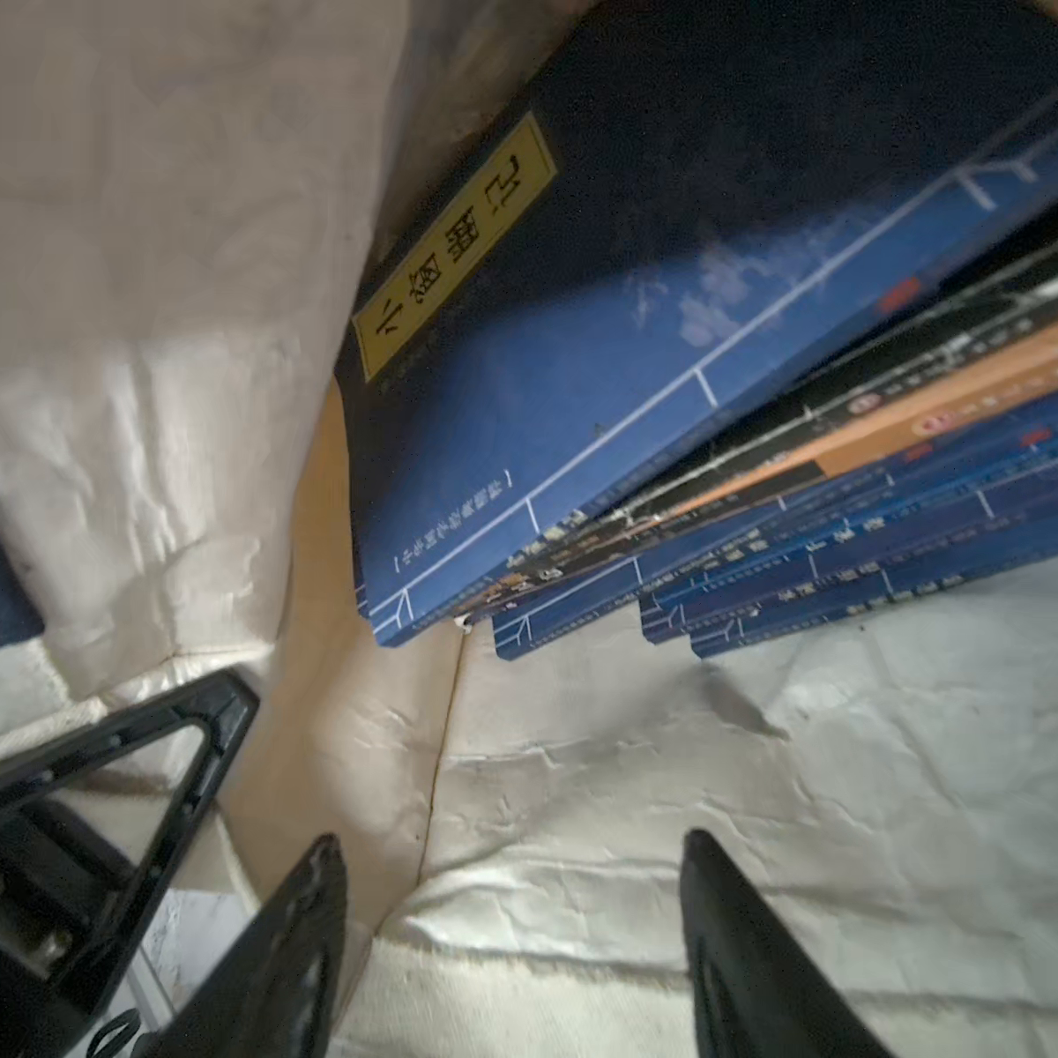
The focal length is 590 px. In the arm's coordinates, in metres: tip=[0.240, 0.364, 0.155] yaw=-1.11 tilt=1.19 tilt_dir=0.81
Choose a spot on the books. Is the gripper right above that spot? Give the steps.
Books: pixel (732, 368)
Spot straight below the gripper: (784, 906)
Gap right in the image: about 0.049 m (measured parallel to the ground, though from here the point appears left of the landing spot)
Gap up in the image: about 0.082 m
Image right, in the arm's axes = (cos(yaw), sin(yaw)) = (cos(-1.11), sin(-1.11)) = (0.445, -0.896)
Image up, in the arm's axes = (-sin(yaw), cos(yaw)) = (0.896, 0.445)
Move = gap right * image right + gap up * image up = 0.049 * (0.445, -0.896) + 0.082 * (0.896, 0.445) = (0.095, -0.007) m
New position = tip + move = (0.240, 0.364) + (0.095, -0.007) = (0.335, 0.357) m
Length of the move = sqrt(0.095^2 + (-0.007)^2) = 0.095 m
Lined up (within 0.02 m)? 0.095 >= 0.02, so no
